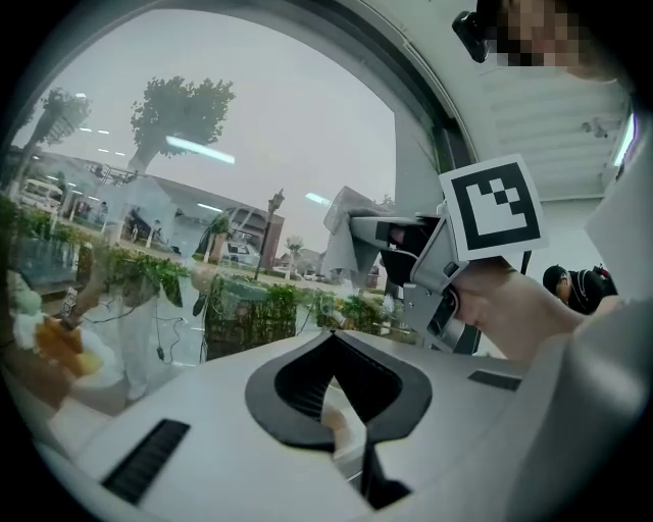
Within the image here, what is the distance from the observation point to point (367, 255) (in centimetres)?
20.4

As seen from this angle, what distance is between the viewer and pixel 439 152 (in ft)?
2.901

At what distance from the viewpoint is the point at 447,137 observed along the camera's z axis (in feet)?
2.745
